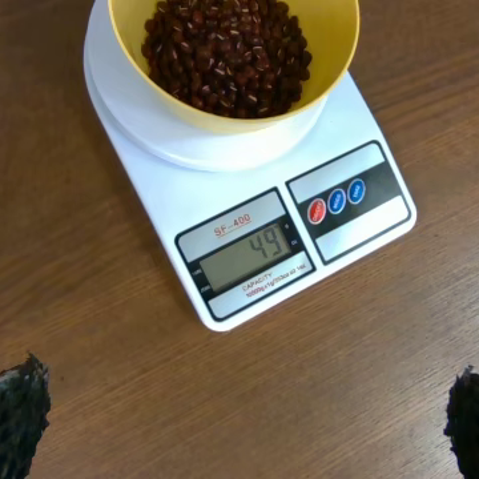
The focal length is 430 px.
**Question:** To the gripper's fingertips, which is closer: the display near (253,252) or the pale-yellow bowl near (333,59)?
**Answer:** the display

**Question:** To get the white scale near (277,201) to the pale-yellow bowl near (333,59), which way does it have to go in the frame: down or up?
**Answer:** up

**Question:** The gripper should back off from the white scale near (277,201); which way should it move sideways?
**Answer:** left

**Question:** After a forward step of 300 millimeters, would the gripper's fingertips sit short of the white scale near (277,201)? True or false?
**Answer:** false

